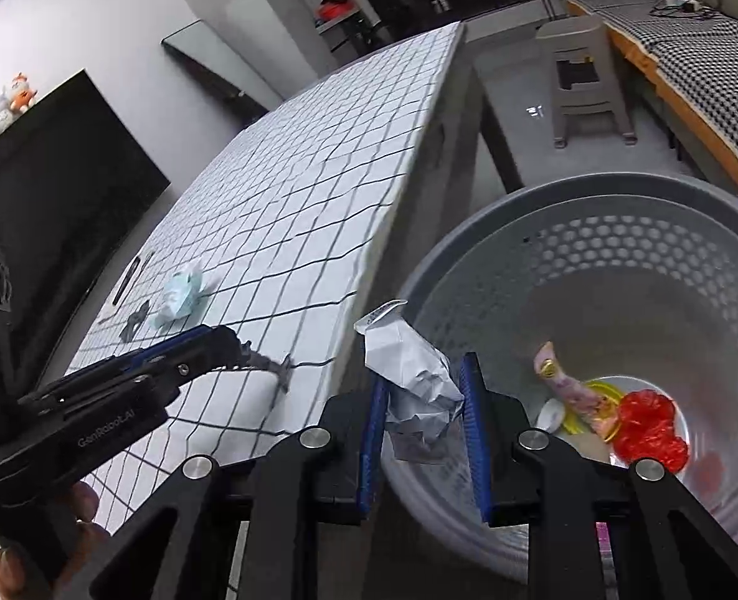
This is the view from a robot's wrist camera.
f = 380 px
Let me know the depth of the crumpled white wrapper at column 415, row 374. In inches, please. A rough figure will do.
Close to 4 inches.
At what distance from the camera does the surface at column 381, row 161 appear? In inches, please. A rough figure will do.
Maybe 14 inches.
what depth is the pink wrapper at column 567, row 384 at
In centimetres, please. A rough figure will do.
33 centimetres or so.
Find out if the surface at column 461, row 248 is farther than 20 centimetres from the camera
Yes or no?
yes
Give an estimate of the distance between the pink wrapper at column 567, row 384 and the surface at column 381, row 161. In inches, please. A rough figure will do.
The distance is about 11 inches.
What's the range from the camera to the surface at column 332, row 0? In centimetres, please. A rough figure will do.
Somewhere near 270 centimetres.
